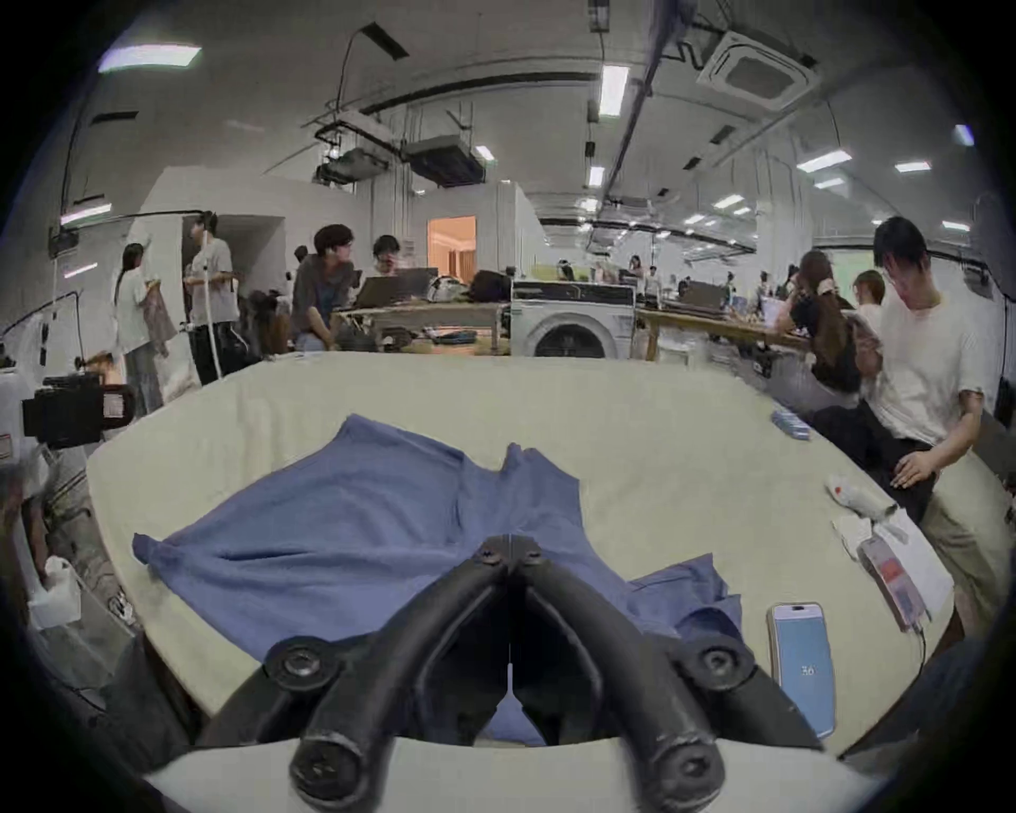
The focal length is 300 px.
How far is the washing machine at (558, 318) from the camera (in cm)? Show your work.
Real size ≈ 58.2 cm
Endpoints: (511, 317), (634, 321)
Size in pixels = √((634 − 511)² + (321 − 317)²) = 123 px
Distance = focal length × real size / size in pixels = 300 × 58.2 / 123 = 142.0 cm
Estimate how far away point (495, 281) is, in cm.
141.7
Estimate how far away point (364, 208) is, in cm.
493.0
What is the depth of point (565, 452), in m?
0.456
